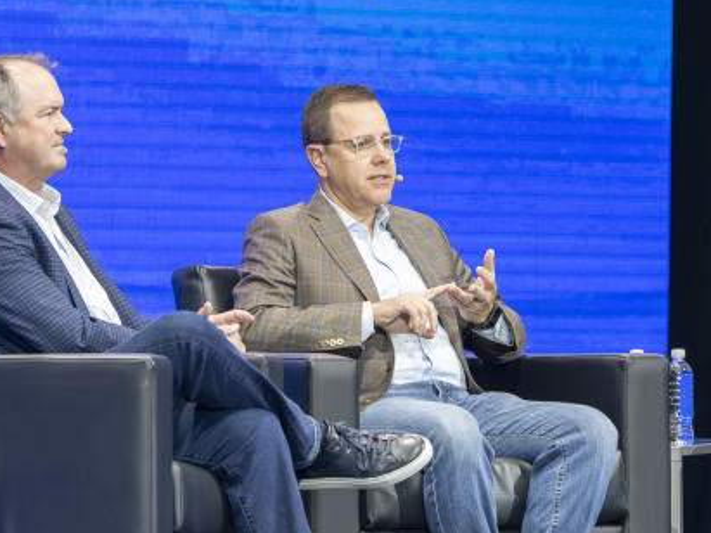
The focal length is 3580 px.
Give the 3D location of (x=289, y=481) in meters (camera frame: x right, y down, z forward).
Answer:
(-0.11, 0.36, 5.94)

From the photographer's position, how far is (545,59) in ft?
33.8

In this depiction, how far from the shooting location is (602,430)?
6770mm

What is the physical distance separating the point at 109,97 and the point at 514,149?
1.29 metres

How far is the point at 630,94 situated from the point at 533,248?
54cm

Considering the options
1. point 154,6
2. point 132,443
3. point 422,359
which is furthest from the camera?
point 154,6

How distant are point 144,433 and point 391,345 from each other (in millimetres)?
1629

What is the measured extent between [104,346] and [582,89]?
14.2 ft

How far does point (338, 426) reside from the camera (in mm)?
6209

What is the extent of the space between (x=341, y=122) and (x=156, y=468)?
1.81 metres

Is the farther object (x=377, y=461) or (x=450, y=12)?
(x=450, y=12)

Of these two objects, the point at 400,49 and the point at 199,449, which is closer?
the point at 199,449

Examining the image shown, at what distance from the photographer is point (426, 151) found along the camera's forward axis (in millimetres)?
10101

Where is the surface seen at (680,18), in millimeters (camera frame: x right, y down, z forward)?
(989, -755, 10880)

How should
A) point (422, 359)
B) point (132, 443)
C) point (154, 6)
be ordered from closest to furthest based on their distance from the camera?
point (132, 443)
point (422, 359)
point (154, 6)

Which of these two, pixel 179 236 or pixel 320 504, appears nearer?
pixel 320 504

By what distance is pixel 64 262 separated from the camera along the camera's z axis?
254 inches

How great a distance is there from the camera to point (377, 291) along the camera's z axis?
7.22 metres

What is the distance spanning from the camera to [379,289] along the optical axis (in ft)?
23.8

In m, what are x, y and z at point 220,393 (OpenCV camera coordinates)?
(-0.22, 0.21, 5.96)

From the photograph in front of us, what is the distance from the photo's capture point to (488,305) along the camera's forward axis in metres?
7.13

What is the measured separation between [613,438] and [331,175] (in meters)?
0.95

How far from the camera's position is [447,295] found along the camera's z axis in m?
7.29
